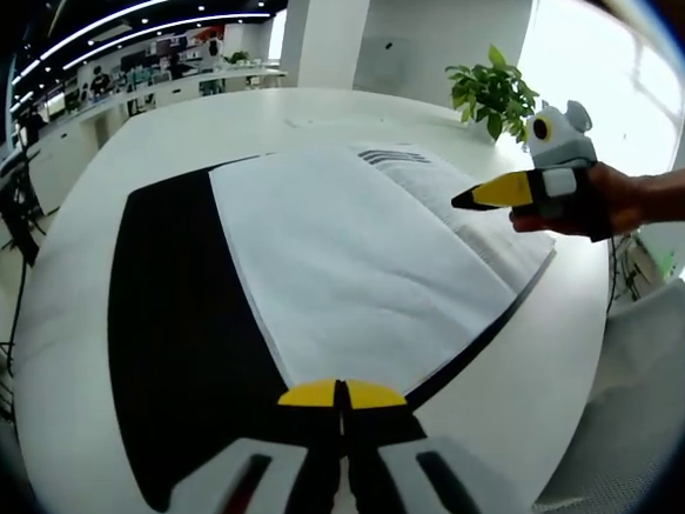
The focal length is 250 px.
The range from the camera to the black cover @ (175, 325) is 5in.
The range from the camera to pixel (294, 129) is 15in.
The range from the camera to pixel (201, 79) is 58in.
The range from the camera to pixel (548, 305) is 7in.
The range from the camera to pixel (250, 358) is 5in.
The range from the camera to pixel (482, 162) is 18in.
